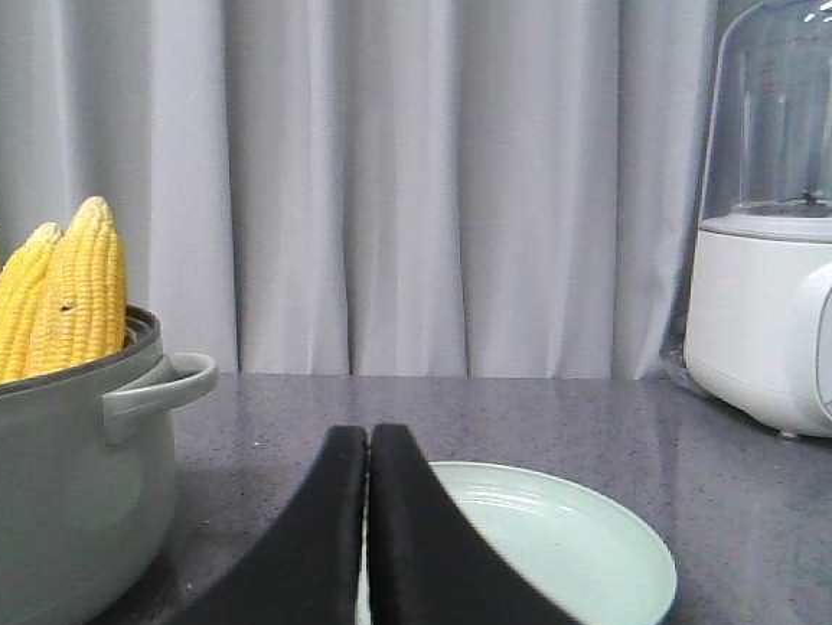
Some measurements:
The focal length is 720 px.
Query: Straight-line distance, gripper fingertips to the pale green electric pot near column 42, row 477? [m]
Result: That's about 0.232 m.
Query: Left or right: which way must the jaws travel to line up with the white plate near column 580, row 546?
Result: Right, I think.
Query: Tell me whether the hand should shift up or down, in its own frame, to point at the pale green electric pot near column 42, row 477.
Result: You'd move down.
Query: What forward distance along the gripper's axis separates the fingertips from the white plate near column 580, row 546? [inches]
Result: The white plate near column 580, row 546 is 8.5 in ahead.
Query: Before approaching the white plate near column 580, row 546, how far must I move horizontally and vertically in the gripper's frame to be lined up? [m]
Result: Move 0.115 m to the right and 0.196 m down.
